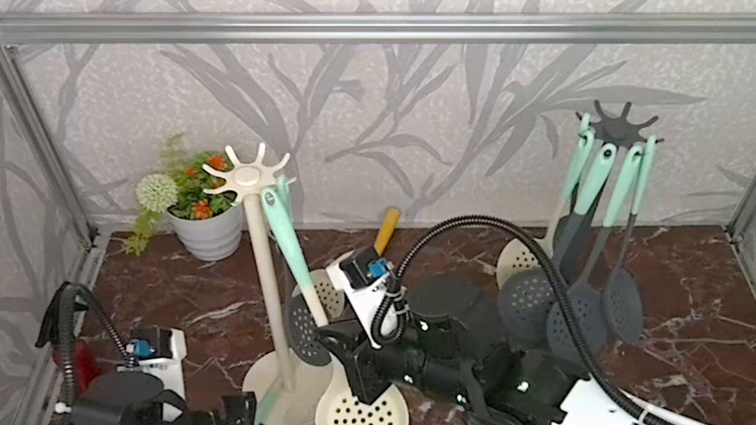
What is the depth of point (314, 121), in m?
1.106
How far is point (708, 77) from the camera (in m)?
1.051
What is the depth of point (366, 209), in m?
1.233
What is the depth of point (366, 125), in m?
1.112
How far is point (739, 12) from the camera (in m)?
0.963
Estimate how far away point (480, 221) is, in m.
0.630
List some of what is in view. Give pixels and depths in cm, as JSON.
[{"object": "dark grey utensil rack stand", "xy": [630, 132], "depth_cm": 77.5}, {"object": "potted artificial plant", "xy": [205, 225], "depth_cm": 109.0}]
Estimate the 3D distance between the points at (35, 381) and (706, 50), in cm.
114.4
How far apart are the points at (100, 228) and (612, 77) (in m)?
0.918
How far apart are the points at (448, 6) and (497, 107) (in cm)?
19.1
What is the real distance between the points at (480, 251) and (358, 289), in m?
0.599
